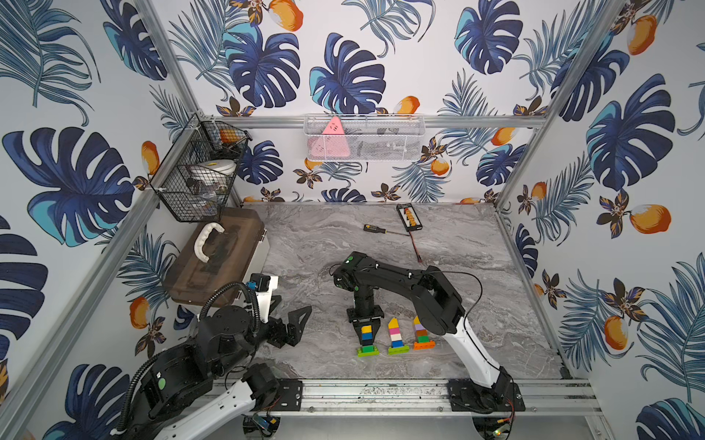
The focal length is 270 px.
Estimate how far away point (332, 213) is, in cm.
119.9
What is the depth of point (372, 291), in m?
0.774
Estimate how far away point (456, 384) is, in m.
0.776
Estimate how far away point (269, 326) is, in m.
0.536
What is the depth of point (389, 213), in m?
1.205
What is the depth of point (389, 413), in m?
0.739
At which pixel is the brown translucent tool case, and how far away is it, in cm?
(220, 252), 84.1 cm
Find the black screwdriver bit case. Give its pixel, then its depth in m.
(411, 221), 1.148 m
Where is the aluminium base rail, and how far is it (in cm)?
(355, 396), 77.2 cm
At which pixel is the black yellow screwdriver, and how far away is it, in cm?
(367, 227), 111.7 cm
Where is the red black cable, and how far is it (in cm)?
(412, 237), 111.1 cm
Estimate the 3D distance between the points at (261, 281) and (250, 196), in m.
0.845
